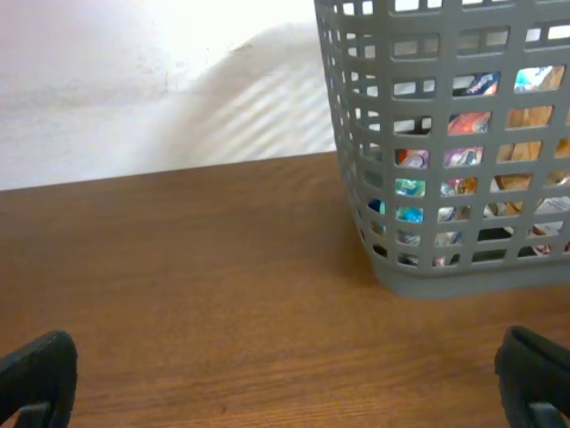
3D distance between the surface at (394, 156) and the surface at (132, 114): 46 centimetres
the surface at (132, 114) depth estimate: 59 centimetres
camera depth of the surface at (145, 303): 37 centimetres
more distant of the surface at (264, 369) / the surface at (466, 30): the surface at (264, 369)
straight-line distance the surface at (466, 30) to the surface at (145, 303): 34 centimetres
